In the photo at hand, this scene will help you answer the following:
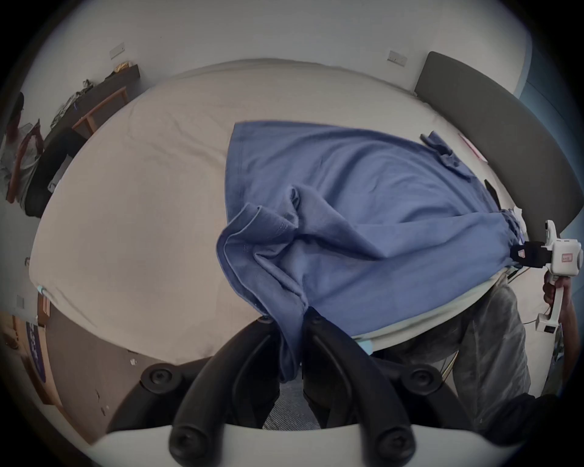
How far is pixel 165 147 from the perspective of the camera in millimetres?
238

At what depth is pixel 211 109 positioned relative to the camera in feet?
1.02

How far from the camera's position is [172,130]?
26.7 cm

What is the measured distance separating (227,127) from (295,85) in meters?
0.35

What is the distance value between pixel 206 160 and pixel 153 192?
93mm

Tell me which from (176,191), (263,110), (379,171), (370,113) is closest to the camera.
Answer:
(176,191)

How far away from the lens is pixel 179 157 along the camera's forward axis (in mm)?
225

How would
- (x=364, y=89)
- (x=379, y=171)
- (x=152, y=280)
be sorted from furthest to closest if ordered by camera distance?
(x=364, y=89)
(x=379, y=171)
(x=152, y=280)

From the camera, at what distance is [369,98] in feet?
1.50

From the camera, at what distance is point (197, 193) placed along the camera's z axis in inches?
7.60

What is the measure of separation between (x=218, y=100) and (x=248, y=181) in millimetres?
346

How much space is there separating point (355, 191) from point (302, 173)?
0.07 m

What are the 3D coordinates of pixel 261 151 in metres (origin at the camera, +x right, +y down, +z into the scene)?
(-0.047, -0.125, 0.241)

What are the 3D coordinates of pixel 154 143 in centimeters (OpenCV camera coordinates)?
(-28.1, -18.6, 24.7)

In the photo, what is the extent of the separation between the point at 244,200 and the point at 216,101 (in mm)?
374

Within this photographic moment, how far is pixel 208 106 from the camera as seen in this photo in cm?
32.4

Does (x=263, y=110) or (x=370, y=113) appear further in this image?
(x=370, y=113)

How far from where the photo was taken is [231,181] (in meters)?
0.21

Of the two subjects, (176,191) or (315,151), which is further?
(315,151)

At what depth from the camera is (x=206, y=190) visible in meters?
0.20

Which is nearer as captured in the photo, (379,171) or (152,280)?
(152,280)

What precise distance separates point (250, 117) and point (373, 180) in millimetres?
266

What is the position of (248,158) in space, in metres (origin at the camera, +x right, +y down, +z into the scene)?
(-0.064, -0.111, 0.233)
